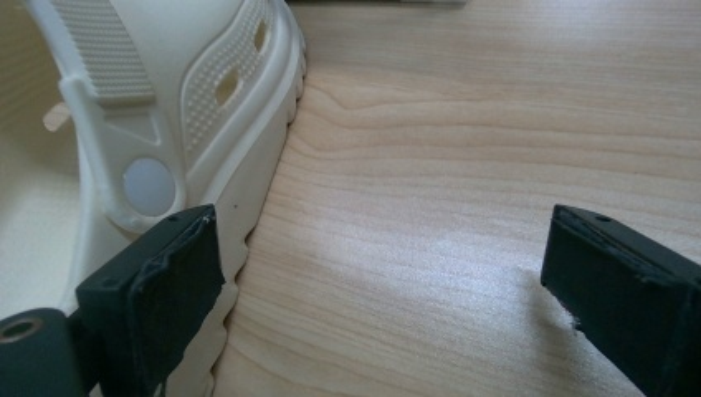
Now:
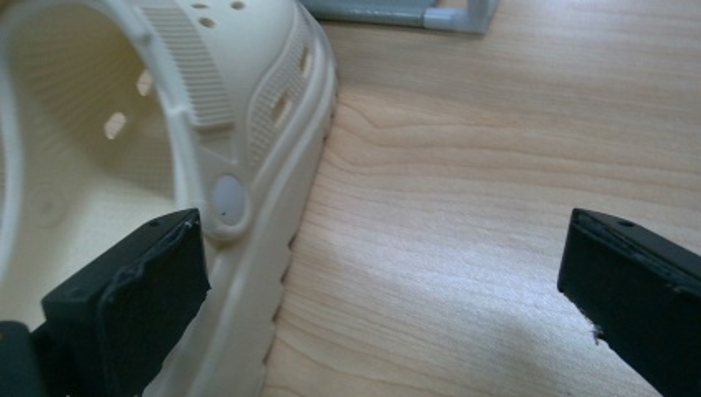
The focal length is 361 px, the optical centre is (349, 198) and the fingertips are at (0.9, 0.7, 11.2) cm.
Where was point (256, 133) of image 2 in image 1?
[195, 113]
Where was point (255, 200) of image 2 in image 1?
[188, 188]
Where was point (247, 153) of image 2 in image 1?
[182, 135]
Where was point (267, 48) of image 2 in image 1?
[211, 20]
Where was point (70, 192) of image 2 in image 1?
out of view
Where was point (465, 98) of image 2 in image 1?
[443, 72]
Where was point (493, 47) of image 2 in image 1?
[474, 16]
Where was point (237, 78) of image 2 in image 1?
[167, 50]
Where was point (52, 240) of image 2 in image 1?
out of view
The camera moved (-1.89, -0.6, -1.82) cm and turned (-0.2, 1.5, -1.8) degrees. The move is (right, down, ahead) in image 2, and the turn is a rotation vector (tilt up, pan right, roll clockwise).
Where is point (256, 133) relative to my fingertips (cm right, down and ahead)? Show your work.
In image 1: (195, 113)
Lens distortion: small
Without the rotation = (195, 113) rotated by (0.2, -1.5, 1.8) degrees = (186, 106)
Disparity in x = 186 − 256 = -70 px
Pixels from centre = 186 − 349 = -163 px
Depth = (focal length × move right − pixels from centre × move ahead) / disparity = (361 × (-1.89) − (-163) × (-1.82)) / (-70) = (-682.29 − 296.66) / (-70) = -978.95 / (-70) = 14.0 cm
Right of the camera = (x − centre x) × depth / focal length = (256 − 349) × 14.0 / 361 = -3.6 cm
Down from the camera = (y − centre y) × depth / focal length = (133 − 198) × 14.0 / 361 = -2.5 cm
Offset = (right, down, depth) − fingertips = (-3.6, -2.5, 14.0) − (0.9, 0.7, 11.2) = (-4.5, -3.2, 2.8) cm
If I closed now, would that point be between the fingertips? no
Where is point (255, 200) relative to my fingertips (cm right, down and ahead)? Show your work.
In image 1: (188, 188)
Lens distortion: small
Without the rotation = (188, 188) rotated by (0.2, -1.5, 1.8) degrees = (177, 181)
Disparity in x = 177 − 255 = -78 px
Pixels from centre = 177 − 349 = -172 px
Depth = (focal length × move right − pixels from centre × move ahead) / disparity = (361 × (-1.89) − (-172) × (-1.82)) / (-78) = (-682.29 − 313.04) / (-78) = -995.33 / (-78) = 12.8 cm
Right of the camera = (x − centre x) × depth / focal length = (255 − 349) × 12.8 / 361 = -3.3 cm
Down from the camera = (y − centre y) × depth / focal length = (200 − 198) × 12.8 / 361 = 0.1 cm
Offset = (right, down, depth) − fingertips = (-3.3, 0.1, 12.8) − (0.9, 0.7, 11.2) = (-4.2, -0.6, 1.6) cm
If I closed now, would that point be between the fingertips? no
